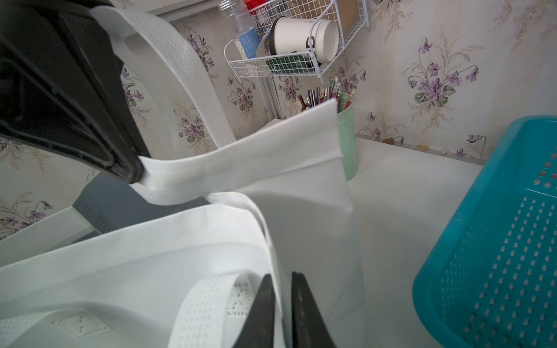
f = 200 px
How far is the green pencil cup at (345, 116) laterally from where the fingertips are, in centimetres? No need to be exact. My estimate is 11 cm right.
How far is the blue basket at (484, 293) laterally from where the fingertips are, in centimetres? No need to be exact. My estimate is 25 cm right.
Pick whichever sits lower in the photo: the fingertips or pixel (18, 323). In the photo, pixel (18, 323) appears lower than the fingertips.
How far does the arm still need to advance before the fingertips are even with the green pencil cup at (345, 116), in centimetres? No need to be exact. Close to 30 cm.
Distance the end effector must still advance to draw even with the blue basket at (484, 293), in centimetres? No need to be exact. 9 cm ahead.
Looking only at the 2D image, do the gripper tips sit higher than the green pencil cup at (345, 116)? No.
